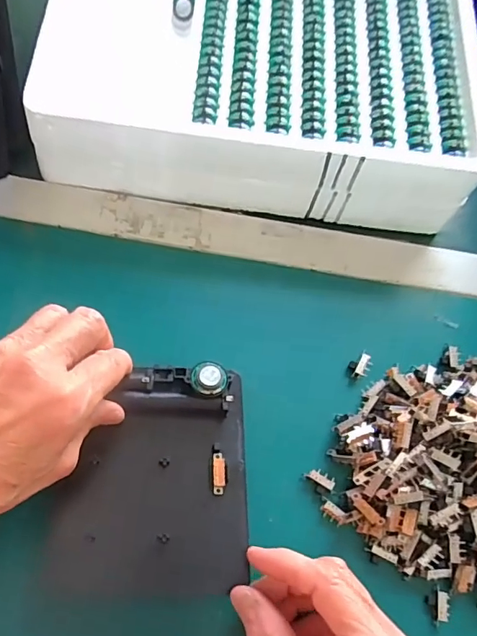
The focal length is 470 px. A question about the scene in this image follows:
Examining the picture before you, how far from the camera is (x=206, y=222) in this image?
1.263ft

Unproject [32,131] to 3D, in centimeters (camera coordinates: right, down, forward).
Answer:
(-14.4, -12.3, 34.4)

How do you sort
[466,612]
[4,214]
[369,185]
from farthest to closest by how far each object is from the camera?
[369,185] > [4,214] > [466,612]

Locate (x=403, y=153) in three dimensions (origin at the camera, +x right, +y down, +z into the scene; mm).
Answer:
(108, -104, 388)

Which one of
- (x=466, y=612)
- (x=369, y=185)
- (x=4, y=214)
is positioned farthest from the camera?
(x=369, y=185)

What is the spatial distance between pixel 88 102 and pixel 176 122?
60 mm

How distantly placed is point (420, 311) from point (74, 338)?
258 millimetres

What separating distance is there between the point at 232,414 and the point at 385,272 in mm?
176

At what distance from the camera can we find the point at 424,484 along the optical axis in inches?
11.05

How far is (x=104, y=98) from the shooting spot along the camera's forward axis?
1.177 ft

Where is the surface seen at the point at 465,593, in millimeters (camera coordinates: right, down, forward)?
(132, 163, 273)

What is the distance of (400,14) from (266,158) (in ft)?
0.630

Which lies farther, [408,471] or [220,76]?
[220,76]

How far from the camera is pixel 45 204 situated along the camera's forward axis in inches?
14.36

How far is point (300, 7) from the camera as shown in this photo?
450mm

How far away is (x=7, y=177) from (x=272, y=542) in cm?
32.6

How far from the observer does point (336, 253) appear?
0.391 metres

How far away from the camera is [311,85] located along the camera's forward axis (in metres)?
0.407

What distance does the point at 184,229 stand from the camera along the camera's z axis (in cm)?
37.7

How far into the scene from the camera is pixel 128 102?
0.363m

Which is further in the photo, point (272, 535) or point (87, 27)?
point (87, 27)

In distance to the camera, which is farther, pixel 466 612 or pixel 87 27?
pixel 87 27

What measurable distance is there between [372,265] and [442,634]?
0.252 m
